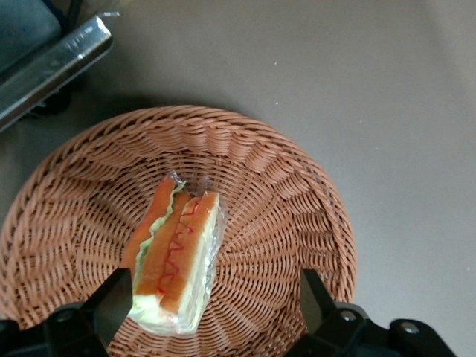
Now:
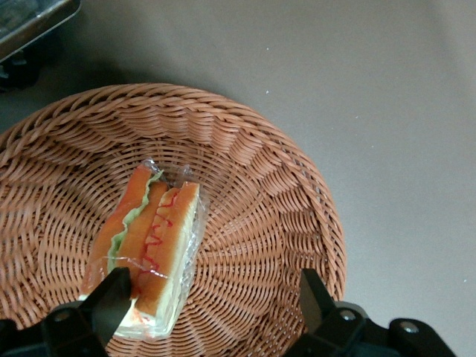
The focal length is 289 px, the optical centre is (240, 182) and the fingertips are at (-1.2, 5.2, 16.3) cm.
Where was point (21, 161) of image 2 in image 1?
[61, 180]
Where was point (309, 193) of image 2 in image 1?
[320, 197]
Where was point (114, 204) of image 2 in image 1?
[142, 214]
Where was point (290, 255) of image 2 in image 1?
[304, 252]
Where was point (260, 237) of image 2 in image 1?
[276, 237]
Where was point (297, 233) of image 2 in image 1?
[310, 233]
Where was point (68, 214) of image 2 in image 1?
[101, 225]
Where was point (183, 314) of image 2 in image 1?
[208, 311]
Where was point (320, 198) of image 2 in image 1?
[331, 201]
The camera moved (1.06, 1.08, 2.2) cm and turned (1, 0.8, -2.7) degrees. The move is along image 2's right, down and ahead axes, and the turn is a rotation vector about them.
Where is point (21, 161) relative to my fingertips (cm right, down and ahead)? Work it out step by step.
In image 1: (61, 180)
Lens distortion: small
Corrected for the turn = (61, 180) rotated by (-1, -0.8, 2.7) degrees = (56, 176)
Shift in x = 56 − 21 = 35 px
Pixels from centre = 56 − 240 = -184 px
Depth = (focal length × move right − pixels from centre × move ahead) / shift = (289 × 1.06 − (-184) × 2.2) / 35 = (306.34 − (-404.8)) / 35 = 711.14 / 35 = 20.3 cm
Right of the camera = (x − centre x) × depth / focal length = (21 − 240) × 20.3 / 289 = -15.4 cm
Down from the camera = (y − centre y) × depth / focal length = (161 − 182) × 20.3 / 289 = -1.5 cm
From the fingertips = (right, down, depth) − fingertips = (-15.4, -1.5, 20.3) − (-1.2, 5.2, 16.3) = (-14.2, -6.7, 4.0) cm
Between the fingers? no
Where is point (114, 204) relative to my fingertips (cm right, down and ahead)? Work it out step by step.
In image 1: (142, 214)
Lens distortion: small
Corrected for the turn = (142, 214) rotated by (-1, -0.8, 2.7) degrees = (136, 214)
Shift in x = 136 − 114 = 22 px
Pixels from centre = 136 − 240 = -104 px
Depth = (focal length × move right − pixels from centre × move ahead) / shift = (289 × 1.06 − (-104) × 2.2) / 22 = (306.34 − (-228.8)) / 22 = 535.14 / 22 = 24.3 cm
Right of the camera = (x − centre x) × depth / focal length = (114 − 240) × 24.3 / 289 = -10.6 cm
Down from the camera = (y − centre y) × depth / focal length = (204 − 182) × 24.3 / 289 = 1.8 cm
From the fingertips = (right, down, depth) − fingertips = (-10.6, 1.8, 24.3) − (-1.2, 5.2, 16.3) = (-9.4, -3.4, 8.0) cm
Between the fingers? no
